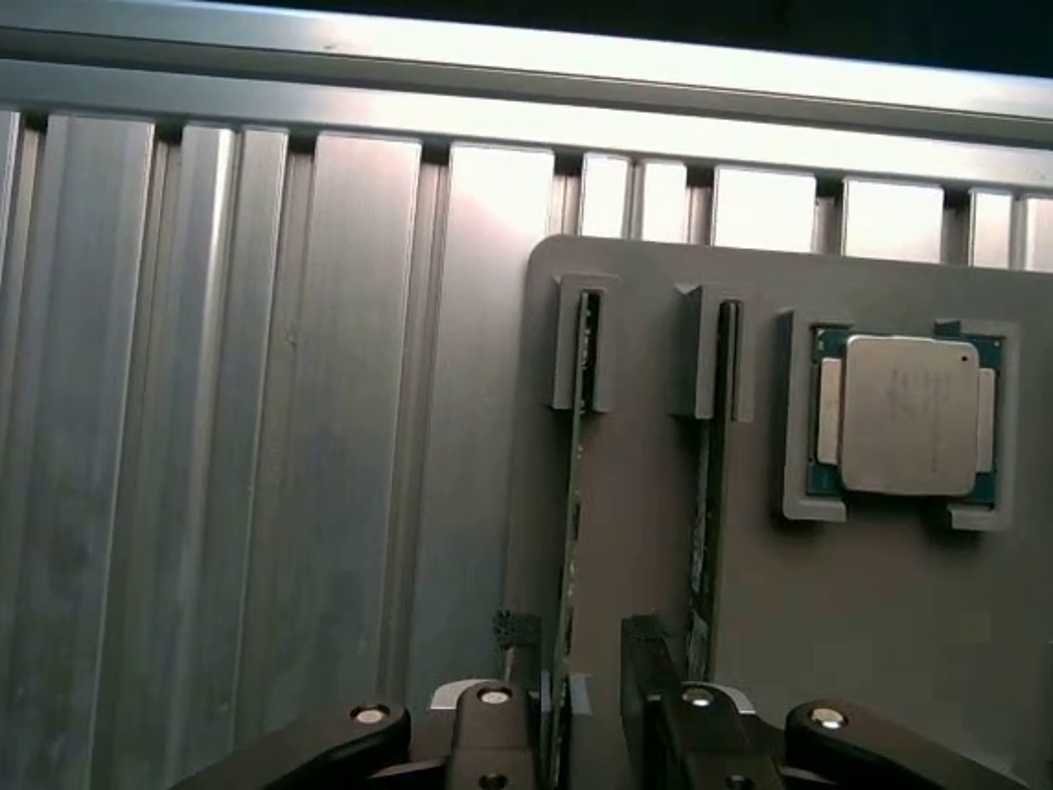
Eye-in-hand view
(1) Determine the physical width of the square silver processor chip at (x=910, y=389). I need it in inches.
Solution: 1.5
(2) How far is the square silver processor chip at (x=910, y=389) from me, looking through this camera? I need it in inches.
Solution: 7.7
